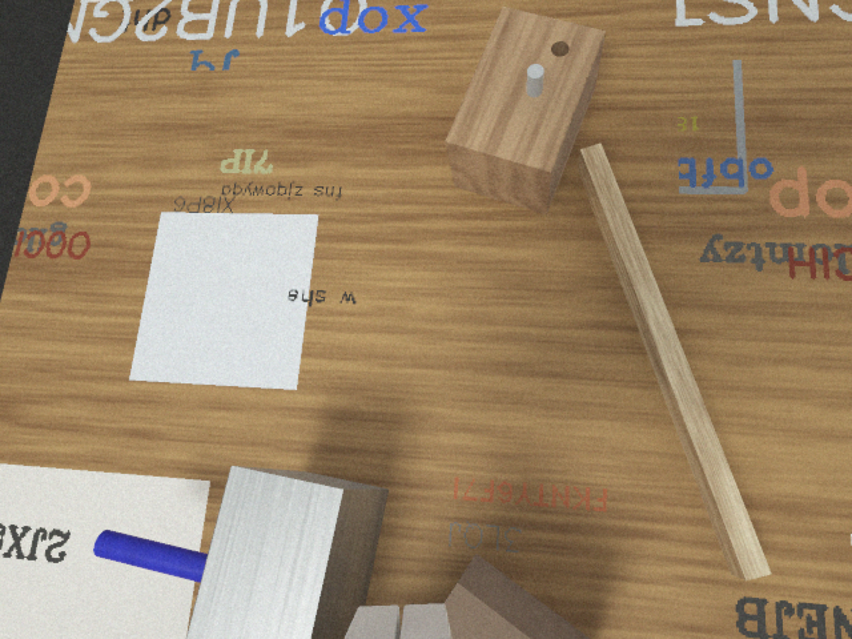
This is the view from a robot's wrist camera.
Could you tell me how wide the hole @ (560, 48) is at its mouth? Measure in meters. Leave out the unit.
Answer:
0.007
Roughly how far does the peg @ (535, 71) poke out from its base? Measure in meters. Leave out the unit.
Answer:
0.013
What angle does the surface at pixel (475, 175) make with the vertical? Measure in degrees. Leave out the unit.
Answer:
0
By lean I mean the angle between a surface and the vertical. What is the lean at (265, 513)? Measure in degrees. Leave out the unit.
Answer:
90
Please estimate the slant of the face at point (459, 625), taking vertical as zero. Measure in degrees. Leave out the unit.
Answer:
90
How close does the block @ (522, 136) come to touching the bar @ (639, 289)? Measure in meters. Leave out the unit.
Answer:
0.005
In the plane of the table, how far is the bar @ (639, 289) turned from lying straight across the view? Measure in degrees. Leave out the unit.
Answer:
75
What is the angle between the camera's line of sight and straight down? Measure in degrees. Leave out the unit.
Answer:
17
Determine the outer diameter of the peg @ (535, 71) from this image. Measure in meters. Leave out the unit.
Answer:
0.007
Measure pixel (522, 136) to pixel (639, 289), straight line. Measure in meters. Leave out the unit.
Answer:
0.078
